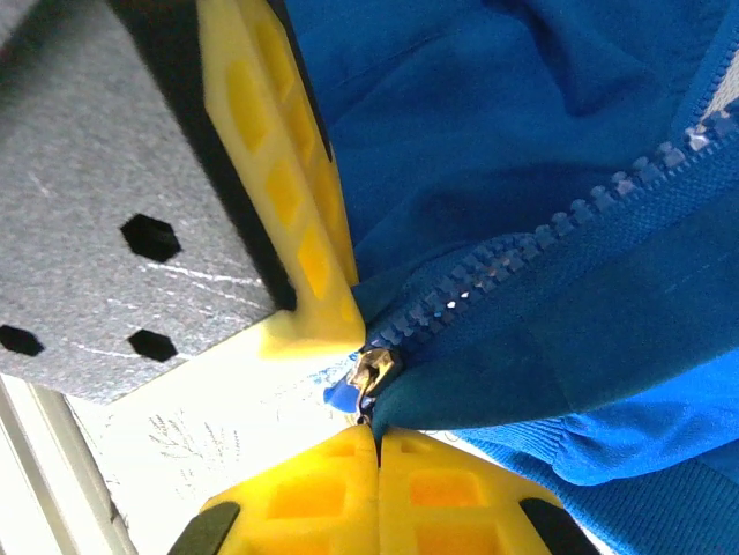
> Camera distance of the metal slider located at <372, 374> in centimetres?
About 9.2 centimeters.
> How much distance separates the camera from point <549, 145> in centimetres?
About 16.8 centimeters.
> Which is nearest the camera out of point <64, 223> and point <536, 251>?
Point <64, 223>.
> Estimate the distance that separates point <603, 353> and the metal slider located at <372, 374>. I need it in centimetres.
About 4.5 centimeters.
> What is the true 3D distance from point <549, 145> to point <500, 512> in centimetres?
About 14.3 centimeters.
